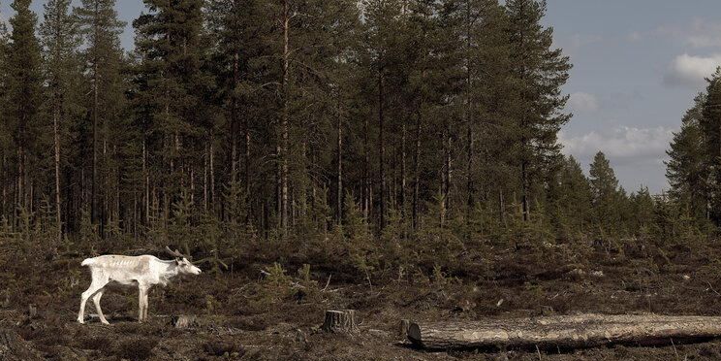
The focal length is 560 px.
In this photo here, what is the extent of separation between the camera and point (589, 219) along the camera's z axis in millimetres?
52525

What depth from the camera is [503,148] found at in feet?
109

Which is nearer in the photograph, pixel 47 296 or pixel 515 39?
pixel 47 296

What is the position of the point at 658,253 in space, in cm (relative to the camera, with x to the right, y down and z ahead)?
(1084, 266, 1990)

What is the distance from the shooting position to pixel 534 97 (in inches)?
1491

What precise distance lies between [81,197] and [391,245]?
3530 cm

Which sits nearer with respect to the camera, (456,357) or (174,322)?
(456,357)

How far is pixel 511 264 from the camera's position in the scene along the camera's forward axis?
18.1 m

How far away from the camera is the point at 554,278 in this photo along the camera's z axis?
16.4 metres

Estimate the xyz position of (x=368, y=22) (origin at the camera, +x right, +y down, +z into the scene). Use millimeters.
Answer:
(570, -10597, 37558)

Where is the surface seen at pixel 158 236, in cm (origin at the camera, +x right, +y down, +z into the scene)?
(-835, 231, 2337)

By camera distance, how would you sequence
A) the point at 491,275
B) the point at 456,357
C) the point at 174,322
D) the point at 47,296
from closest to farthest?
the point at 456,357 < the point at 174,322 < the point at 47,296 < the point at 491,275

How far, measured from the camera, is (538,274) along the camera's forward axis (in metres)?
16.9

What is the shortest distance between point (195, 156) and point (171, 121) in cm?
259

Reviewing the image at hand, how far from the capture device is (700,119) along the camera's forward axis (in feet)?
152

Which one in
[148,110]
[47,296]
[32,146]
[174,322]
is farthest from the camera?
[32,146]

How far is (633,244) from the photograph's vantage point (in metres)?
22.3

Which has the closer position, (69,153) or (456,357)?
(456,357)

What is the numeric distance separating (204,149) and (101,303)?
30.0 meters

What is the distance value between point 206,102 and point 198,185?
7.46 metres

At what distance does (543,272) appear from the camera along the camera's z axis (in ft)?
55.8

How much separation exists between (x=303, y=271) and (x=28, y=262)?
10055mm

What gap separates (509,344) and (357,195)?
44857 millimetres
